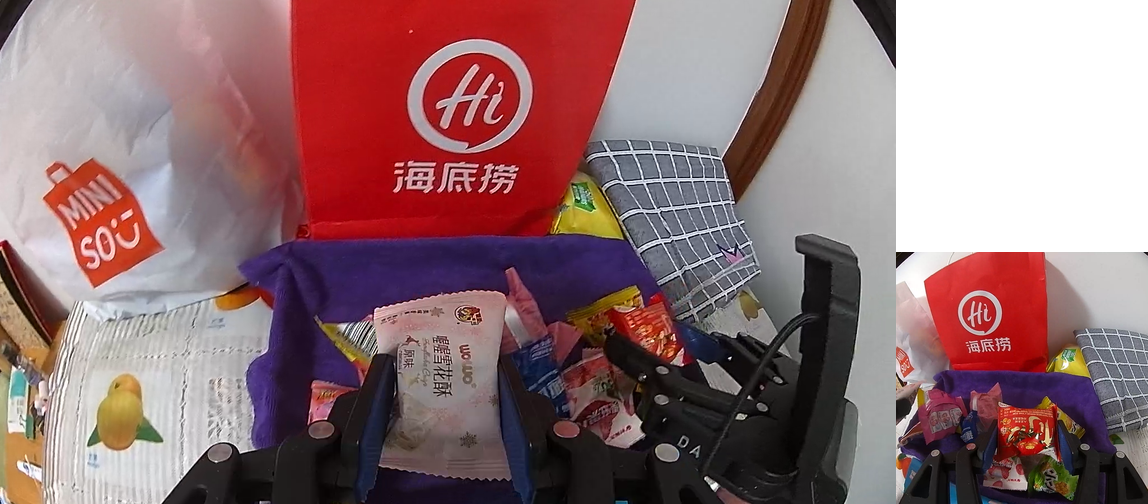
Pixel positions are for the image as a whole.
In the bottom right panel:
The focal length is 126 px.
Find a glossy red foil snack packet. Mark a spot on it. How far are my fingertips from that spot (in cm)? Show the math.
Where the fingertips would meet: pixel (1029, 425), depth: about 12.9 cm
Glossy red foil snack packet: pixel (1027, 433), depth: about 9.4 cm
Forward = object depth - fingertip depth = 9.4 - 12.9 = -3.5 cm
Right of the fingertips: about -0.1 cm
Down from the fingertips: about -0.3 cm
Total distance = sqrt(forward^2 + right^2 + down^2) = sqrt((-3.5)^2 + (-0.1)^2 + (-0.3)^2) = 3.5 cm
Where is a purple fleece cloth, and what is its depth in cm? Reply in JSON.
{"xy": [1025, 386], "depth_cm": 23.8}
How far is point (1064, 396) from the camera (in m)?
0.21
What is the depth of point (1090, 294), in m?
0.20
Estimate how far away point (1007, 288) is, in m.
0.14
